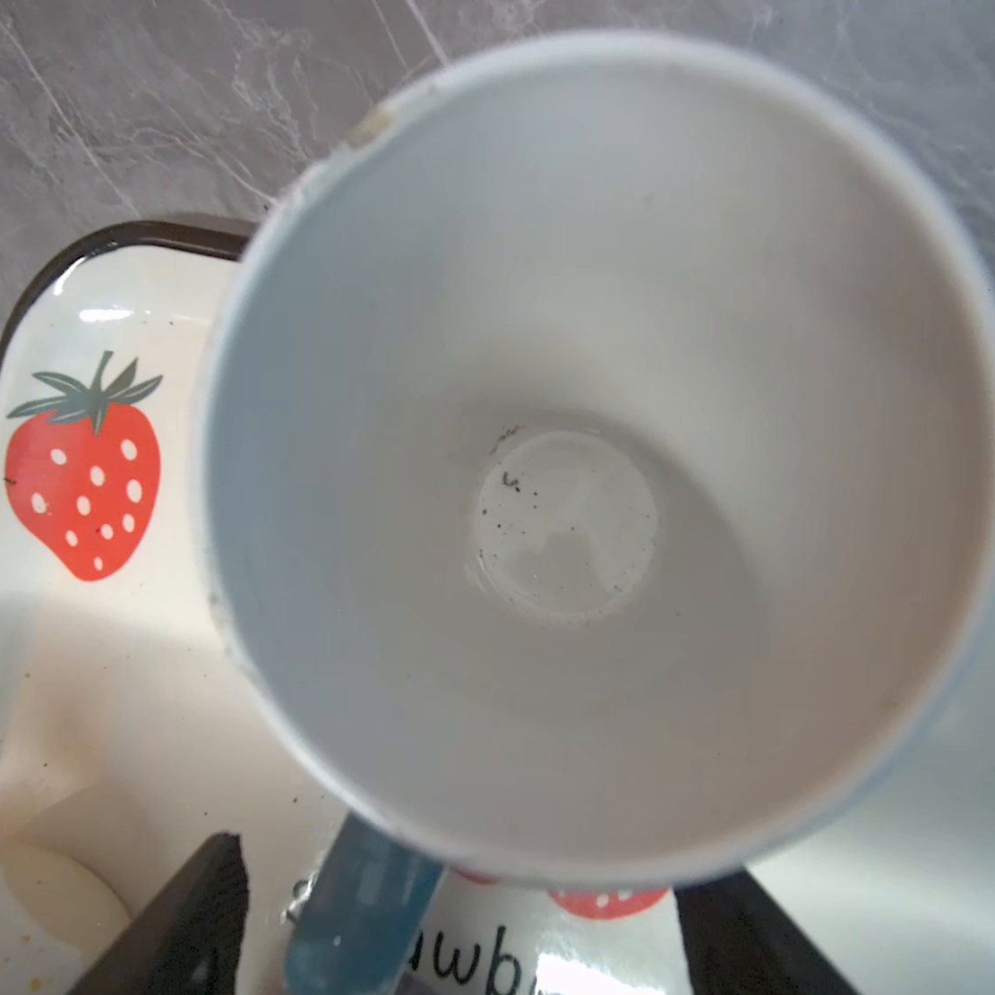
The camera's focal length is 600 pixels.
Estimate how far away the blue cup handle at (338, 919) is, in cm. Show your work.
Actual size ~ 1.6 cm
Opposite edges: (296, 899), (409, 954)
Size in the image = sqrt((409 - 296)**2 + (954 - 899)**2) = 126 px
Distance from the camera = focal length * actual size / size in the image = 600 * 1.6 / 126 = 7.6 cm
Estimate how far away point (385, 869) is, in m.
0.08
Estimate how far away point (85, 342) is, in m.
0.19
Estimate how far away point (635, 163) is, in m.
0.07
